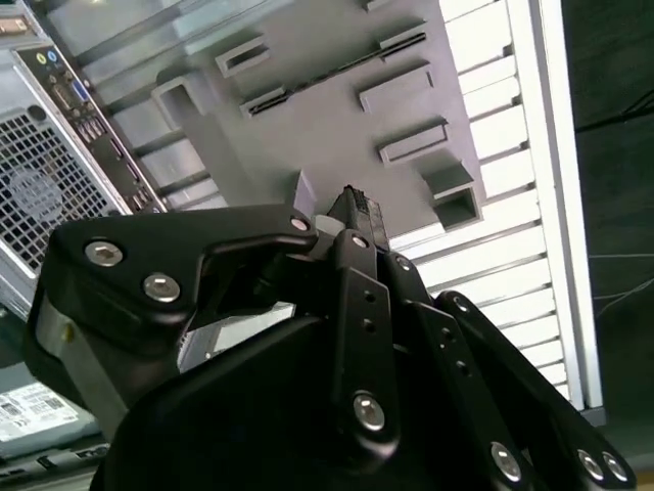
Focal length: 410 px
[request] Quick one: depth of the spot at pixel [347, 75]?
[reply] around 12.1 in
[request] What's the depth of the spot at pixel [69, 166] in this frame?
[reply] around 10.8 in
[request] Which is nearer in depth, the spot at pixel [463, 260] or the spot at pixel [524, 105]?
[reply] the spot at pixel [524, 105]
